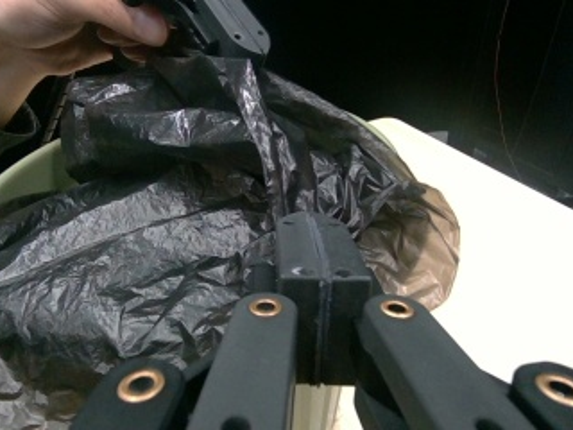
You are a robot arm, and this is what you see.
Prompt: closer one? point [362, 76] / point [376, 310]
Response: point [376, 310]

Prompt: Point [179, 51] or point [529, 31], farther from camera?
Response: point [529, 31]

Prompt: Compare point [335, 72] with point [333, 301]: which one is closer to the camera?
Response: point [333, 301]

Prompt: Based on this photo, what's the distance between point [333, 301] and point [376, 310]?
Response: 0.01 m

